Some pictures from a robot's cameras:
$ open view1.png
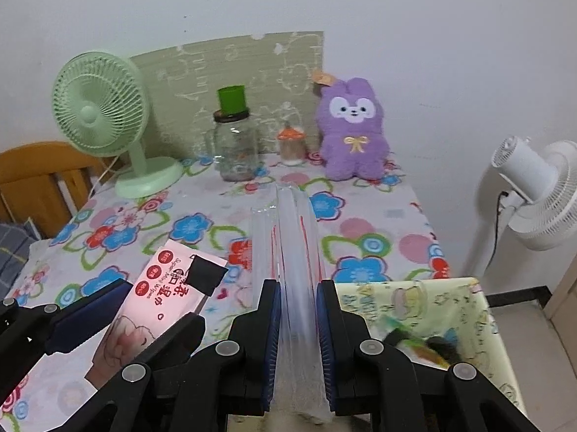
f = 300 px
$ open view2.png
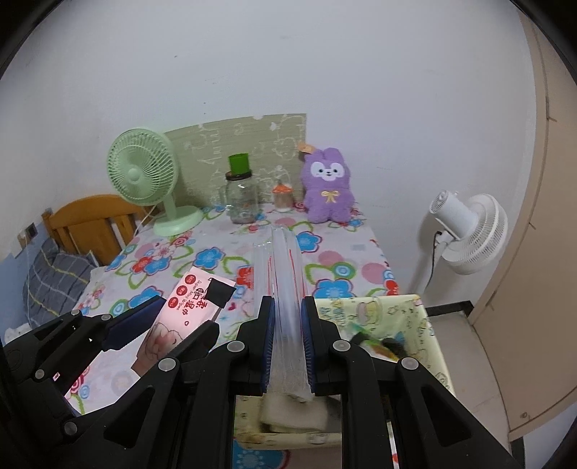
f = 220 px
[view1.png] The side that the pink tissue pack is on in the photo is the left.
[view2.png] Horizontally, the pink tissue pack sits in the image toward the left.
